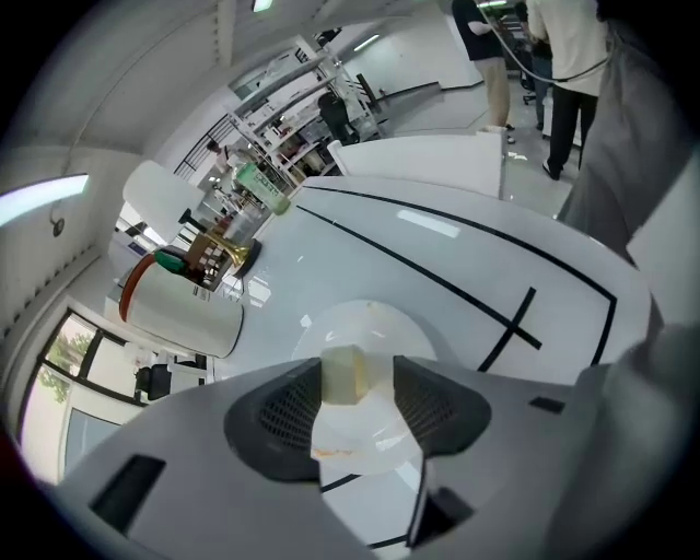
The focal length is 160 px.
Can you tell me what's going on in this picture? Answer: A gripper with dark ridged fingers holds a pale yellowish block over a white plate on a white table, in a bright workspace with people standing in the background.
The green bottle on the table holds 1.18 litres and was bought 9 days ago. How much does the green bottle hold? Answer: 1.18 litres
i need the depth for the small white plate seen at (377, 328)
Tell me briefly. Answer: Depth: 13.7 cm.
Check: the white table seen at (469, 252) nearer than 9 cm to camera? Write 1 for yes and 0 for no. Answer: 0
Depth check: which is nearer the camera, the spot at pixel (205, 230) or the spot at pixel (421, 268)? Tell me briefly. Answer: The spot at pixel (421, 268) is in front.
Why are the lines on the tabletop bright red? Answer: The lines on the tabletop are actually black, not red.
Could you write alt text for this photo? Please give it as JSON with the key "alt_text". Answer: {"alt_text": "Fisheye view of a gripper holding a pale block above a white plate on a table marked with black lines, with people and shelves behind"}
